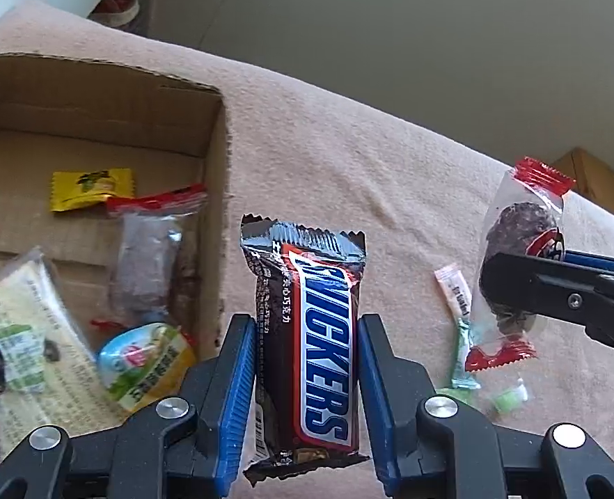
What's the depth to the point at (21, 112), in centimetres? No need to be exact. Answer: About 20 centimetres from the camera.
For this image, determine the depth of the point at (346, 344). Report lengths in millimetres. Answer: The depth is 114 millimetres.
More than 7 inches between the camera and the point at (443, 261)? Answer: Yes
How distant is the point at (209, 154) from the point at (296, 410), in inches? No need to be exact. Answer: Straight line: 6 inches.
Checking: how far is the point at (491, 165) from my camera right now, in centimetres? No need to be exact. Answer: It's 34 centimetres away.
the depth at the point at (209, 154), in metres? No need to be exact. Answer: Its depth is about 0.23 metres.
